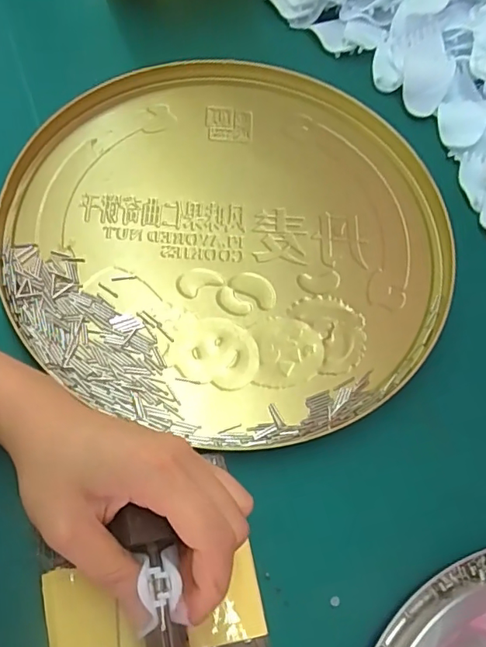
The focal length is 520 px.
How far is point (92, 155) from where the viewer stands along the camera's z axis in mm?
383

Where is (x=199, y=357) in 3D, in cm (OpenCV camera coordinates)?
(-2.8, 2.2, 32.5)

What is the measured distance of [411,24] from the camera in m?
0.468

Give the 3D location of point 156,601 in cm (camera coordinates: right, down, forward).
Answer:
(-3.8, 12.2, 21.6)

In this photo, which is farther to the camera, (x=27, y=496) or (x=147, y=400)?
(x=147, y=400)

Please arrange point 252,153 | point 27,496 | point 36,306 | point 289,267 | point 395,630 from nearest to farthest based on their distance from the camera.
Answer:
point 27,496
point 395,630
point 36,306
point 289,267
point 252,153

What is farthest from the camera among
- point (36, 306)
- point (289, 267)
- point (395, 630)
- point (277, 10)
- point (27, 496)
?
point (277, 10)

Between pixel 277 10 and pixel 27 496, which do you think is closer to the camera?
pixel 27 496

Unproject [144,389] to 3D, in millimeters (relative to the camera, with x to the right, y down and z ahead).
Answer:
(-60, 41, 311)

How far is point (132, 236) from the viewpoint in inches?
14.10

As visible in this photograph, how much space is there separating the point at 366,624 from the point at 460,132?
36.9cm

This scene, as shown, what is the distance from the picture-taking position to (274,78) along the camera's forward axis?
433mm

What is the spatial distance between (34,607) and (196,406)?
13.8 cm

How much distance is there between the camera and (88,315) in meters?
0.326

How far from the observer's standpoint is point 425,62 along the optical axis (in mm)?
462

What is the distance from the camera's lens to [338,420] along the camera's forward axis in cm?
31.4

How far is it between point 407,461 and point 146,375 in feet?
0.536

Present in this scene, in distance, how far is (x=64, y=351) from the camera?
312 mm

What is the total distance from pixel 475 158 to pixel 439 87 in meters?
0.071

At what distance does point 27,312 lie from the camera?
1.050ft

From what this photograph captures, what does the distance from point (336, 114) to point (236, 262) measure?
0.516 feet

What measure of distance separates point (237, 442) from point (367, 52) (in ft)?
1.208

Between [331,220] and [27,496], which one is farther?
[331,220]
